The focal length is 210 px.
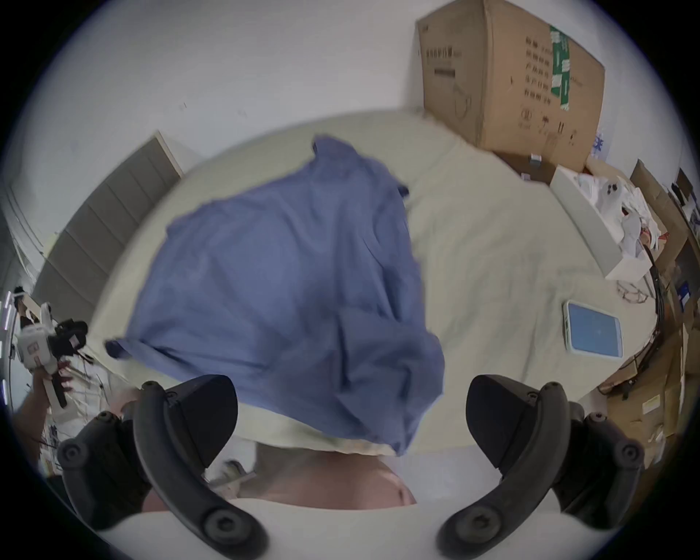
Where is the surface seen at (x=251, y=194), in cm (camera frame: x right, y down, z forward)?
(-23.3, -20.3, 42.9)

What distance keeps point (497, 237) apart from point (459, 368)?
0.683ft

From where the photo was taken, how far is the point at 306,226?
325 mm

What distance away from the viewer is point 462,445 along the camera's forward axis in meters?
0.135

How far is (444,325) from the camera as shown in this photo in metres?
0.208

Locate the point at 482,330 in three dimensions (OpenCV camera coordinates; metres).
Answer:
(0.146, 0.056, 0.195)

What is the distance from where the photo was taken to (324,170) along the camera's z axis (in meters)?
0.403

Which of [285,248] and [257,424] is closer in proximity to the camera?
[257,424]

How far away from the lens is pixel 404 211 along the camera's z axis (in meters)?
0.304

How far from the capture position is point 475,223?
11.10 inches

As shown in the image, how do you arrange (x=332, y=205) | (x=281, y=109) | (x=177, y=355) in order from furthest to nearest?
(x=281, y=109)
(x=332, y=205)
(x=177, y=355)

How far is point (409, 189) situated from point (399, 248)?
0.525 feet

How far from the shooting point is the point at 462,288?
8.97 inches

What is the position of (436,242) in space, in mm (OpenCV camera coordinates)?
(123, -54, 272)

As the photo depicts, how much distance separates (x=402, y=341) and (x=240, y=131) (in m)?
1.273

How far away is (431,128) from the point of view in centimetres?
54.6

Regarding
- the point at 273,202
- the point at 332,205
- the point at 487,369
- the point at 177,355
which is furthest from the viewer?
the point at 273,202

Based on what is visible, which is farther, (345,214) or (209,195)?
(209,195)

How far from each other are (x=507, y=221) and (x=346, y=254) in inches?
10.94

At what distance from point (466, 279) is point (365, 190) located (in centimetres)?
22.2

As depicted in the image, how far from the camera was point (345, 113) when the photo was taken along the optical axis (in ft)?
2.674

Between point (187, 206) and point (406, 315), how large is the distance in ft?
2.462

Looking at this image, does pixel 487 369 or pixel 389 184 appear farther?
pixel 389 184
